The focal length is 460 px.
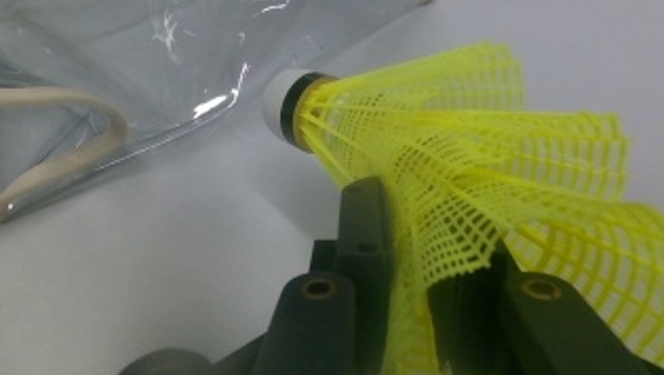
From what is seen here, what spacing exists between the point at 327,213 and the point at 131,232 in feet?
0.26

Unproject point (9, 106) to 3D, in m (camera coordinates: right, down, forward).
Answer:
(-0.105, -0.026, 0.155)

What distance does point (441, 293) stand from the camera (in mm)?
76

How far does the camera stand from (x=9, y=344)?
16.3 centimetres

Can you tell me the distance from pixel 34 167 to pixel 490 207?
0.19 m

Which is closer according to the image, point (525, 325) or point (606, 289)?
point (525, 325)

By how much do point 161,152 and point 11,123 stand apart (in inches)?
3.38

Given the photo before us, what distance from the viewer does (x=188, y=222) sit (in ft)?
0.61

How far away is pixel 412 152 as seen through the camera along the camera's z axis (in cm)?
10.1

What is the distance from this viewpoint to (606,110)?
0.19m

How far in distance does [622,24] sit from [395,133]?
7.35 inches

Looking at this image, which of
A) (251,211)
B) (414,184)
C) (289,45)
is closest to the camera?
(414,184)

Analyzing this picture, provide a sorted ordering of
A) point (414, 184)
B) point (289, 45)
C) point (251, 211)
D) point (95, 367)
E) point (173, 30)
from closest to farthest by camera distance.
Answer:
point (414, 184), point (95, 367), point (251, 211), point (289, 45), point (173, 30)

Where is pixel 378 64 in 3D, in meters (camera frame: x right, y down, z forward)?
(0.024, -0.062, 0.229)

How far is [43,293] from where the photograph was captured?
0.17 meters

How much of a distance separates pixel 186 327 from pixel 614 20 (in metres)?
0.24

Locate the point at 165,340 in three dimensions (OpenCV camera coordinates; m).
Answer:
(-0.055, 0.051, 0.156)

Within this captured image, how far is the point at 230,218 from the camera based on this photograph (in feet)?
0.60

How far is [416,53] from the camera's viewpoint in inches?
9.06

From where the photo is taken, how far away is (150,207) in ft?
0.63

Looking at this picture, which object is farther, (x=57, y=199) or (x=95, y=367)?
(x=57, y=199)

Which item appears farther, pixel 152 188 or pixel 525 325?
pixel 152 188

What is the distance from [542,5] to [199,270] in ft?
0.72
